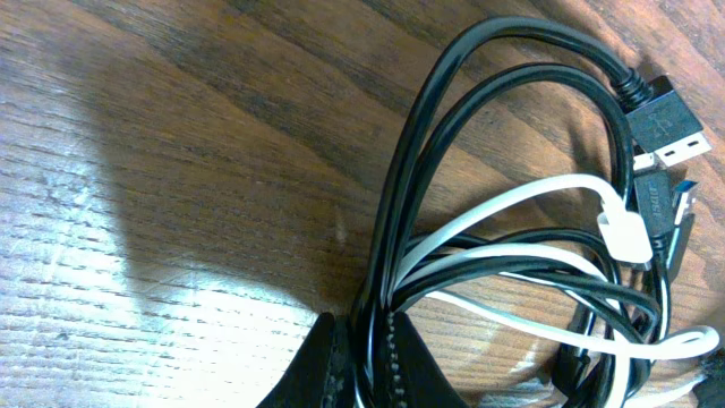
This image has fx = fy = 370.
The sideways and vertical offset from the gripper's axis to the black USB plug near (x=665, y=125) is 88 mm to the right and 46 mm up.
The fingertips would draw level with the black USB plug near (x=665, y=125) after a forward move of 34 mm.
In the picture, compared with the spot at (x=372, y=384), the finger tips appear higher.
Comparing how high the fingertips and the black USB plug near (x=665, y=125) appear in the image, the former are lower.
